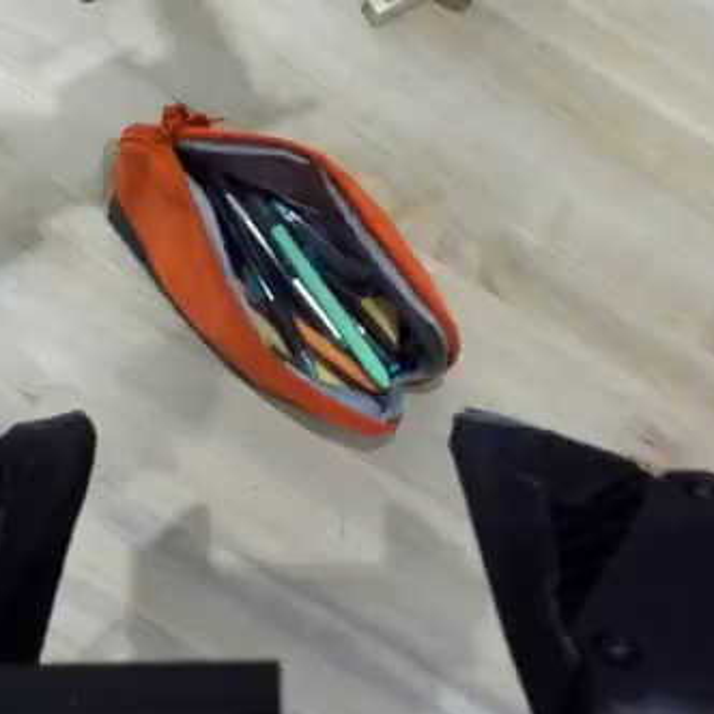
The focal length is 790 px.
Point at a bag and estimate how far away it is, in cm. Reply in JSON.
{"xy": [269, 248], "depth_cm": 45.5}
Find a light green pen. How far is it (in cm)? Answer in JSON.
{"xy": [308, 276], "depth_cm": 45.3}
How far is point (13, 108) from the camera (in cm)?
50.0
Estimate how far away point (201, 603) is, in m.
0.456
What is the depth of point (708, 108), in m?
0.548
